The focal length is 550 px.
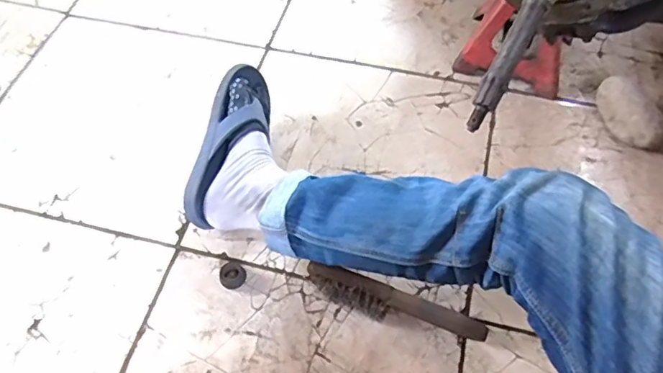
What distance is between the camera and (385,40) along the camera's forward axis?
97.8 centimetres

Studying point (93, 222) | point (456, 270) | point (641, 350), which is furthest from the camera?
point (93, 222)

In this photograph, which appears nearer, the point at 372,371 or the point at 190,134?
the point at 372,371

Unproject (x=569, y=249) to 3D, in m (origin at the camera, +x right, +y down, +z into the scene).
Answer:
(0.208, 0.055, 0.477)

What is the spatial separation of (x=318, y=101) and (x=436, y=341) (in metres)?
0.428

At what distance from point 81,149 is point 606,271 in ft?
2.461

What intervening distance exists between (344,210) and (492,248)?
0.173 m

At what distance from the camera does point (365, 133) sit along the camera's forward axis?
87.1 cm

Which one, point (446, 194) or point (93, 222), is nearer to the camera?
point (446, 194)

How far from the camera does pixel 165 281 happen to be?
744mm

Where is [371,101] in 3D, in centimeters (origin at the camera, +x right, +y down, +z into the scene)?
(6.6, -14.0, 90.3)

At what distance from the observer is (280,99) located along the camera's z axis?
91.1 cm

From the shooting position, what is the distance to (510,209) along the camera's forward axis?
50.9 centimetres

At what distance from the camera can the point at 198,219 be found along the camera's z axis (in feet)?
2.444

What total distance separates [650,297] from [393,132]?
0.496m

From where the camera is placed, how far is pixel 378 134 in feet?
2.853

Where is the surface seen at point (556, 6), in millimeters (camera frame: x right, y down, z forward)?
(260, -207, 630)

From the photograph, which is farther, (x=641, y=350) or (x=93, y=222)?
(x=93, y=222)

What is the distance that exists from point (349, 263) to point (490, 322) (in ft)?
0.709

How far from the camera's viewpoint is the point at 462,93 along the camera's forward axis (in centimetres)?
91.6

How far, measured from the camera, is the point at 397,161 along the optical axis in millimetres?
841

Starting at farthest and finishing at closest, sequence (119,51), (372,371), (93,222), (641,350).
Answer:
(119,51) → (93,222) → (372,371) → (641,350)

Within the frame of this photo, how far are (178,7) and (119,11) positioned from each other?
0.368 ft
